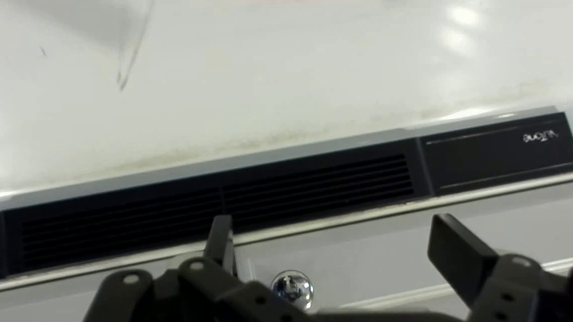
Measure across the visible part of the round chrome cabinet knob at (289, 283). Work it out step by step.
Physical size ~ 3.1 cm
Edges: (276, 275), (313, 297)
Apparent size = sqrt((313 - 276)**2 + (297 - 275)**2) = 43 px
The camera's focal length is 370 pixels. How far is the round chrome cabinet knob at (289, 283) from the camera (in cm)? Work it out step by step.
Distance = focal length * physical size / apparent size = 370 * 3.1 / 43 = 26.7 cm
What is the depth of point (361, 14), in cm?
25.0
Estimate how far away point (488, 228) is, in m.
0.280
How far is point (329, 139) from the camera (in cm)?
29.5
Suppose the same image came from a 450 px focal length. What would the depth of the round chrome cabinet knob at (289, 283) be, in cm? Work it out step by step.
Distance = focal length * physical size / apparent size = 450 * 3.1 / 43 = 32.4 cm
